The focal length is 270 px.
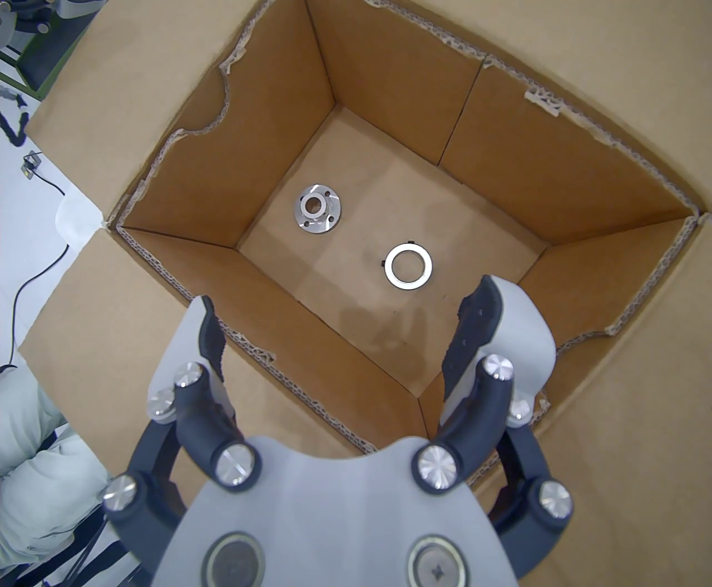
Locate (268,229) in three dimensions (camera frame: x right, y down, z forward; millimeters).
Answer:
(-94, -65, 327)

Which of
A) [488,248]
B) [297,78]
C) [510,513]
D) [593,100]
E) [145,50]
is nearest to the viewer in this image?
[510,513]

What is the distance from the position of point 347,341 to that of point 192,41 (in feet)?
0.971

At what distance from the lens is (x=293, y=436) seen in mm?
159

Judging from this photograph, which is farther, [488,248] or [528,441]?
[488,248]

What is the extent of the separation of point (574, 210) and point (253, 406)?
0.280 meters

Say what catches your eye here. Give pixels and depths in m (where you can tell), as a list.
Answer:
- flanged metal hub [317, 207]: 0.312 m
- flat ring [410, 265]

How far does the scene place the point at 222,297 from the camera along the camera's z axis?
8.13 inches

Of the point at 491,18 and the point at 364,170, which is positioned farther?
the point at 364,170

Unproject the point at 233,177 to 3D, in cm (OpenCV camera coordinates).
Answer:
(-10.8, -10.2, 25.4)

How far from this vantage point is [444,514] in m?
0.050

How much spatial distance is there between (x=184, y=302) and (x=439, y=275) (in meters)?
0.243

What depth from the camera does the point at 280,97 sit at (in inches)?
9.19

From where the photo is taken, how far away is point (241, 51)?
176 millimetres

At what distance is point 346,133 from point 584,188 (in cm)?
24.3

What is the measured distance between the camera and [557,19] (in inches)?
4.90

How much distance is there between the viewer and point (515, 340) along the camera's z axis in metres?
0.075

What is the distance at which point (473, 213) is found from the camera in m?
0.286
